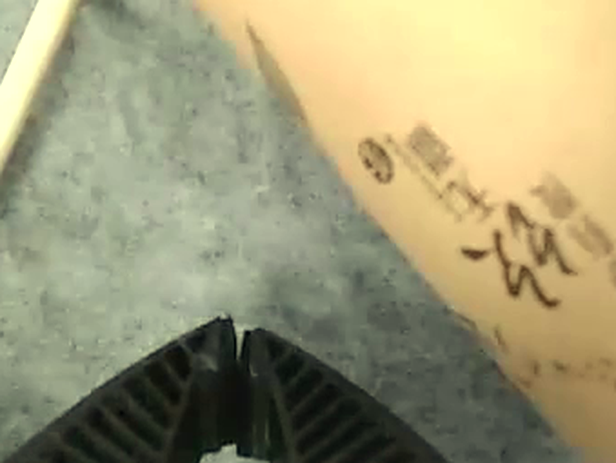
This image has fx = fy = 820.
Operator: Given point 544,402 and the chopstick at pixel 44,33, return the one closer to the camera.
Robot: Point 544,402 is nearer.
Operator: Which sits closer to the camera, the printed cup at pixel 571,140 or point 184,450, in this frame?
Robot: The printed cup at pixel 571,140, by the look of it.
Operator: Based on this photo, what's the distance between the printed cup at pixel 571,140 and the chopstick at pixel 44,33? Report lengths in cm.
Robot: roughly 9.3 centimeters
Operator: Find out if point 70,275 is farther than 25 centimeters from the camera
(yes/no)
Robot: No.
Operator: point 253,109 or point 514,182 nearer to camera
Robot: Should be point 514,182.
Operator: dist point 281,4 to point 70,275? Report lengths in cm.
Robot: Looks like 6.5 centimeters.
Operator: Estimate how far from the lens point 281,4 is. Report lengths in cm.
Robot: It's roughly 9.4 centimeters from the lens.
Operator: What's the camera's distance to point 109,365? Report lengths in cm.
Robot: The depth is 13.5 centimeters.
